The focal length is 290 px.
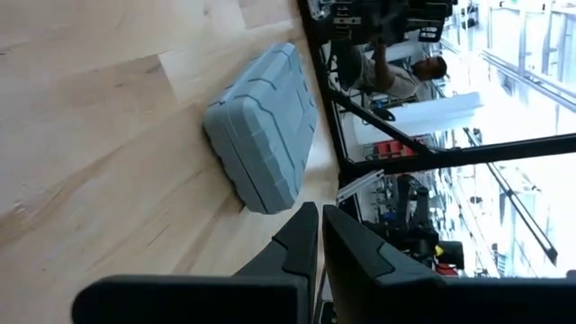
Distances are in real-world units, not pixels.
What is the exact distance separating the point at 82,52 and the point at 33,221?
0.093 meters

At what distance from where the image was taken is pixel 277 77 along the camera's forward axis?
298 mm

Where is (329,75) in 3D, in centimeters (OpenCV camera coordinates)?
(9.4, -21.3, 69.4)

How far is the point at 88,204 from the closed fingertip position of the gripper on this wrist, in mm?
124

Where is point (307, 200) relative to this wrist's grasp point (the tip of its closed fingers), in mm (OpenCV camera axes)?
(18, 41, 383)

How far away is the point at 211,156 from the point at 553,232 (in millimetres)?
4559

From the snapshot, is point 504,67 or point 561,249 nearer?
point 561,249

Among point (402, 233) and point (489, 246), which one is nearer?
point (402, 233)

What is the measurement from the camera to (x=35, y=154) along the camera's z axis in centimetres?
13.3

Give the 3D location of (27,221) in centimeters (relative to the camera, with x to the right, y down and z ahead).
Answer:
(-11.5, 2.5, 12.6)

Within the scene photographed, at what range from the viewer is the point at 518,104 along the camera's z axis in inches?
155.52

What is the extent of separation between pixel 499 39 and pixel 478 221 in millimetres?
2623

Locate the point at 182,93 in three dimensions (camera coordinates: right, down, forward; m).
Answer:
(-0.088, -0.058, 0.235)

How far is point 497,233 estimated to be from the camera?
3.858m

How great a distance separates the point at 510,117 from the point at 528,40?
1.011 metres

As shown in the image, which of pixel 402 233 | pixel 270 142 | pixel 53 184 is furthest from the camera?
pixel 402 233

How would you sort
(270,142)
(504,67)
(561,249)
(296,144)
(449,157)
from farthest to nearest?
(504,67) → (561,249) → (449,157) → (296,144) → (270,142)

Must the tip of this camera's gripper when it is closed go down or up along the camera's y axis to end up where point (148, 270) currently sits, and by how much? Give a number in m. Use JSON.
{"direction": "down", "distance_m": 0.047}

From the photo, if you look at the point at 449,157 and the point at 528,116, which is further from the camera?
the point at 528,116

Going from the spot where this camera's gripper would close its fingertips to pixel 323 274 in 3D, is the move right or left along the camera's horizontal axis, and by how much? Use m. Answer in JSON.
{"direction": "right", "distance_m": 0.048}

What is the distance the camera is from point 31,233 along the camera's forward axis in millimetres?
127

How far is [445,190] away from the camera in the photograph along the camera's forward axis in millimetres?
4221

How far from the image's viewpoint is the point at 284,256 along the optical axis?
0.217 feet

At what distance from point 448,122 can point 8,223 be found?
15.737ft

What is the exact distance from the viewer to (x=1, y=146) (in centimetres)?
12.2

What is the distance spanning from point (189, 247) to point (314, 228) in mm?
163

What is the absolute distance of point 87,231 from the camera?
0.491ft
